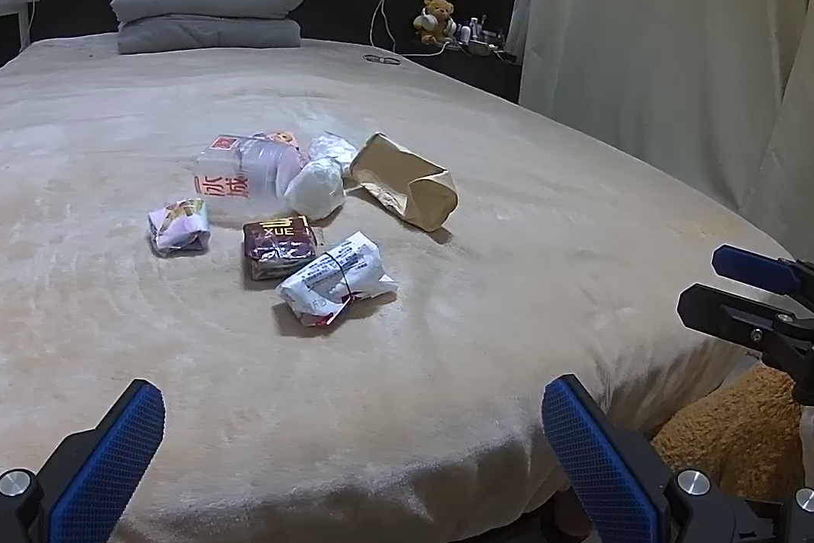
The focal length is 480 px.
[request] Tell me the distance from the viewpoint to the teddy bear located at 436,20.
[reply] 207.0 centimetres
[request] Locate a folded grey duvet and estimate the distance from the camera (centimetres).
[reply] 209,7, 138.8 centimetres
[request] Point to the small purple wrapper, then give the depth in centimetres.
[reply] 177,227, 34.6 centimetres
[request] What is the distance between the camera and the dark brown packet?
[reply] 34.1 centimetres
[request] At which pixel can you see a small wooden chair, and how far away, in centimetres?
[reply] No small wooden chair in view, so I can't say.
